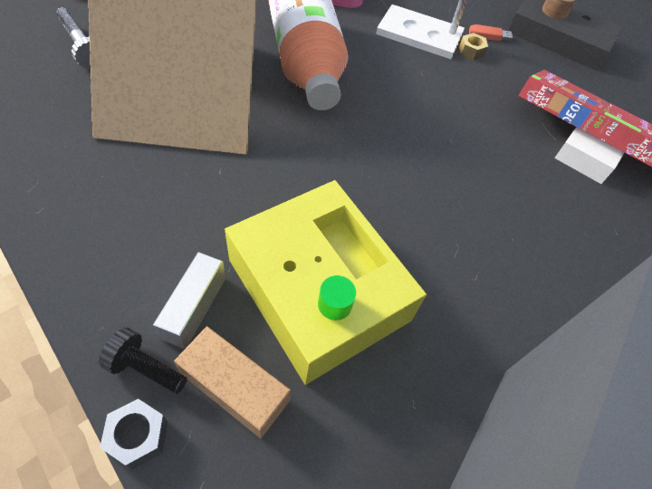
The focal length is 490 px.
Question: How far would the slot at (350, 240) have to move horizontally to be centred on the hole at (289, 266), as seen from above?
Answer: 47 mm

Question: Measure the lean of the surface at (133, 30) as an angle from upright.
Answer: 40 deg

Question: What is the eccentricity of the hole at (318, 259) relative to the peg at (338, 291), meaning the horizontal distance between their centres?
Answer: 35 mm

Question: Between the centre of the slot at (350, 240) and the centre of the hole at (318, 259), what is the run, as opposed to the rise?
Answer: 27 mm

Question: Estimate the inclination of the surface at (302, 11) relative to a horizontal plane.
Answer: 16 deg

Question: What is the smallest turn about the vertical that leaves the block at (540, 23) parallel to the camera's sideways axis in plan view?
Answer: 33 deg

